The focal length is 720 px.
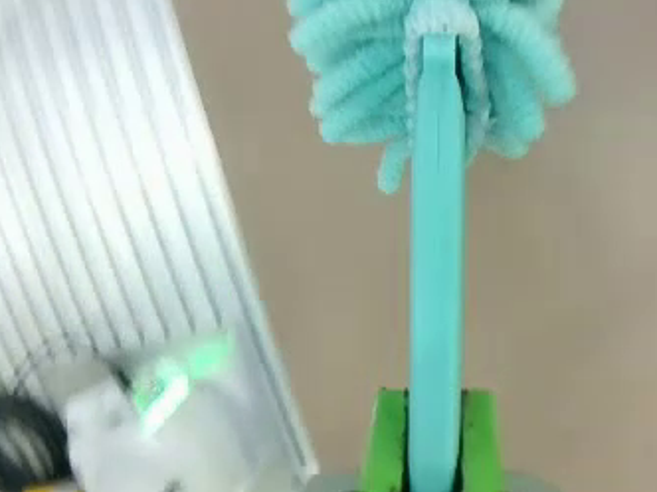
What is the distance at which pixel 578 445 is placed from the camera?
1.663ft

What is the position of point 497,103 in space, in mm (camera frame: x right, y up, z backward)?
(34, 29, -138)

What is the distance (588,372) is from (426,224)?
1.355 ft

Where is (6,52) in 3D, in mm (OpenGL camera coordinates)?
(-319, 187, -639)

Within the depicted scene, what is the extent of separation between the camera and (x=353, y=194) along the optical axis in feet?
1.56

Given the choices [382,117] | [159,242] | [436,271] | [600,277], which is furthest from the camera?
[159,242]

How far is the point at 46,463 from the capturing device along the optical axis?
764 millimetres

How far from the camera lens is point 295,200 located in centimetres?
48.4

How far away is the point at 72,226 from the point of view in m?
0.68

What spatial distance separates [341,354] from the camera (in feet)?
1.69

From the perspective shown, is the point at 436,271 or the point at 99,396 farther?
the point at 99,396

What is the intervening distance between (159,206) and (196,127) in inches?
3.38

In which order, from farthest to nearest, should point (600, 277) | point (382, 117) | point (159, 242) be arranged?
point (159, 242), point (600, 277), point (382, 117)

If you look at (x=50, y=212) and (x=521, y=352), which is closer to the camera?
(x=521, y=352)

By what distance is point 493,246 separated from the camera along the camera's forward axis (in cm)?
46.9

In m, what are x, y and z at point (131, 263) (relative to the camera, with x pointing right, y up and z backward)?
(-0.193, -0.018, -0.683)

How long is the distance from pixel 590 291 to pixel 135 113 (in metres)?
0.42

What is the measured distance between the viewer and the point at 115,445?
0.62 meters

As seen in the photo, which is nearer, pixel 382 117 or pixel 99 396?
pixel 382 117

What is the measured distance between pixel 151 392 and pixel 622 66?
0.51 m

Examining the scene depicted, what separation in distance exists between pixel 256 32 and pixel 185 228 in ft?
0.84

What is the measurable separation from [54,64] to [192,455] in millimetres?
385

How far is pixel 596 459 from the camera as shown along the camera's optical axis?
508 millimetres
